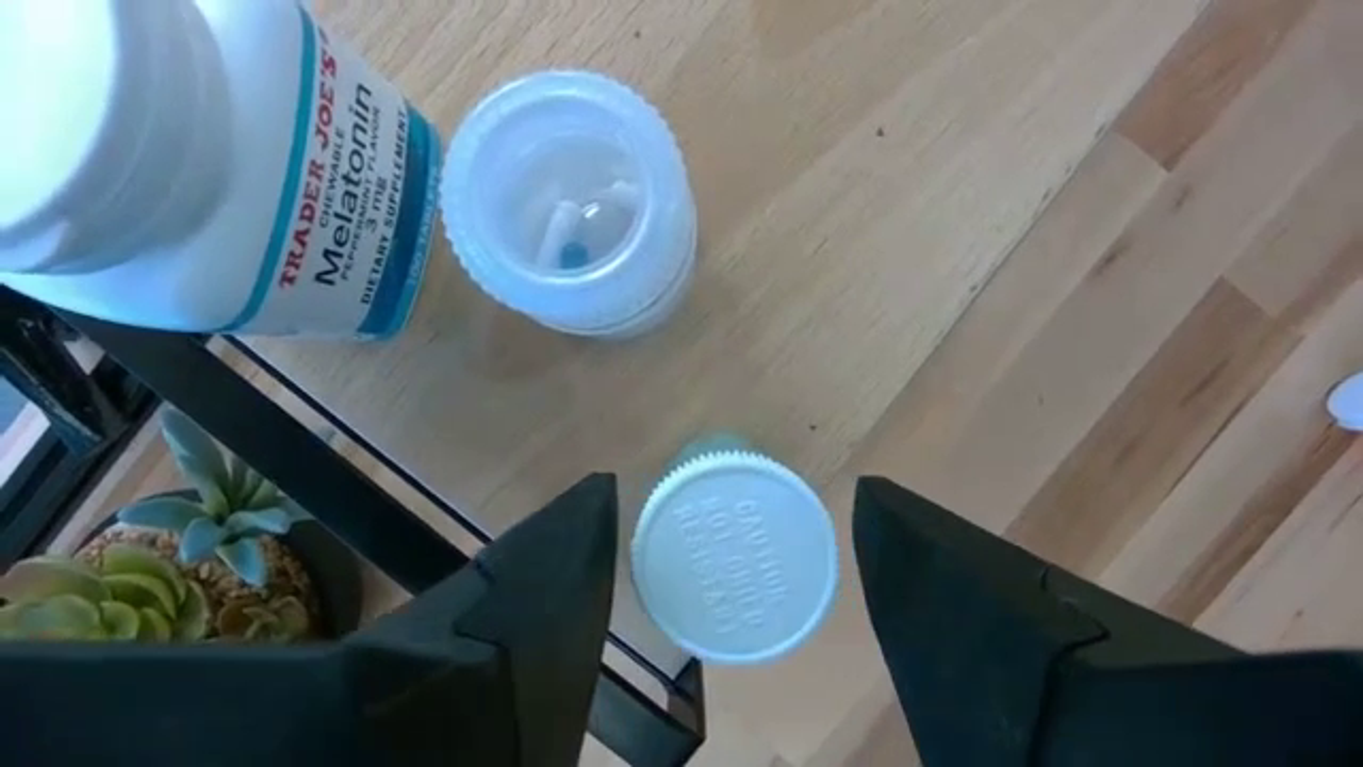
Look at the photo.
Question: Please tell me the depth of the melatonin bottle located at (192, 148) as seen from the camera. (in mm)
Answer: The depth is 77 millimeters.

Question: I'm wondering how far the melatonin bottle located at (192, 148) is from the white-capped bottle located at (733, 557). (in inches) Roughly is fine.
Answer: About 3 inches.

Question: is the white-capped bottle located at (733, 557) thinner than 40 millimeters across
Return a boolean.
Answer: True

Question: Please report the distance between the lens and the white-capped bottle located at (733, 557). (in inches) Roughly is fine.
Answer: Its depth is about 3 inches.

